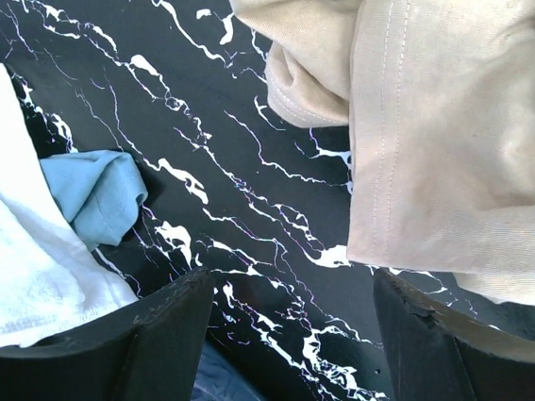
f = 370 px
Would it be wrong to say the part of the tan cloth at pixel (x=476, y=152) is in the left half of the picture? -> yes
Nudging the blue-grey garment at pixel (x=98, y=187) so it sits further from the image's vertical centre line means moving it which way, left or right? -> left
